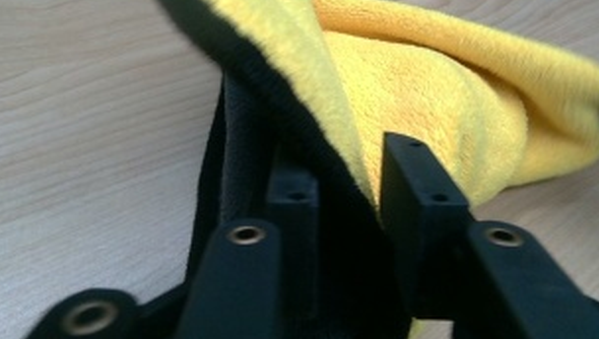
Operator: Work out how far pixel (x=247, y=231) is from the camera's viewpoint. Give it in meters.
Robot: 0.071 meters.
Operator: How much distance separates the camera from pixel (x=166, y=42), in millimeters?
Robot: 226 millimeters.
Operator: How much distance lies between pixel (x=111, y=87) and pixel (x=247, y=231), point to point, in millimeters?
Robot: 157 millimeters.
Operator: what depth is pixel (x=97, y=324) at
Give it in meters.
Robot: 0.058 meters.
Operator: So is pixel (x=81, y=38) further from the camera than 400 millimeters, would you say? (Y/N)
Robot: N.
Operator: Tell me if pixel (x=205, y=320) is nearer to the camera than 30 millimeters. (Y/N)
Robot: N.
